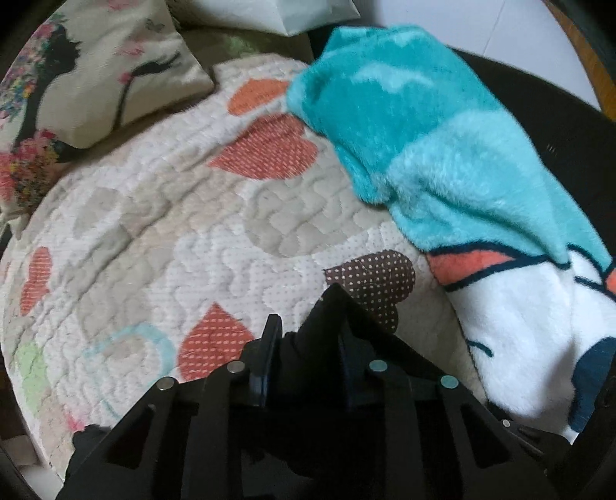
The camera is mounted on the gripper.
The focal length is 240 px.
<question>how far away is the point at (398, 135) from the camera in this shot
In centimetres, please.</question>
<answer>about 12.9cm</answer>
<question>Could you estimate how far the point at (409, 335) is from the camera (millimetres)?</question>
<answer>about 160mm</answer>
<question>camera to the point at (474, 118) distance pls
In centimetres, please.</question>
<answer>about 10.3cm</answer>
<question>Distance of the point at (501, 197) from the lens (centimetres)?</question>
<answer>about 10.4cm</answer>
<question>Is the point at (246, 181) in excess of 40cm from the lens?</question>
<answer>no</answer>
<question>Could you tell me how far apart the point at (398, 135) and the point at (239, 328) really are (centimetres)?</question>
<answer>about 16.8cm</answer>
